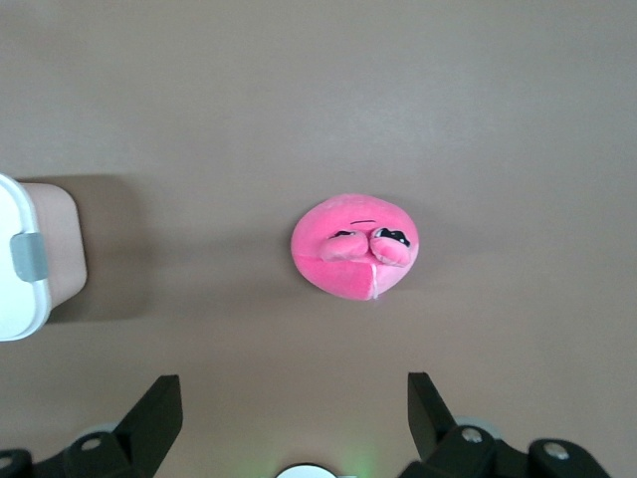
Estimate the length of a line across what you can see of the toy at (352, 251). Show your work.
Physical size ≈ 14.7 cm
Edge pixels: (338, 295), (371, 196)
Size in the image = √((371 − 338)² + (295 − 196)²) = 104 px
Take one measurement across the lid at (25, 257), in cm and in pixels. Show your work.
Physical size ≈ 20.7 cm
Edge pixels: (25, 190), (25, 336)
Size in the image = 336 − 190 = 146 px
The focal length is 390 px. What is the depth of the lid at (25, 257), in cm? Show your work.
Depth = focal length × physical size ÷ size in the image = 390 × 20.7 ÷ 146 = 55.3 cm
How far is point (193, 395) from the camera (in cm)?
71.0
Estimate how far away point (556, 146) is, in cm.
60.8
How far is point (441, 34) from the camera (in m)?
0.584
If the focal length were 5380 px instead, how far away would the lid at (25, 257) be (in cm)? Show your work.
Depth = focal length × physical size ÷ size in the image = 5380 × 20.7 ÷ 146 = 762.8 cm
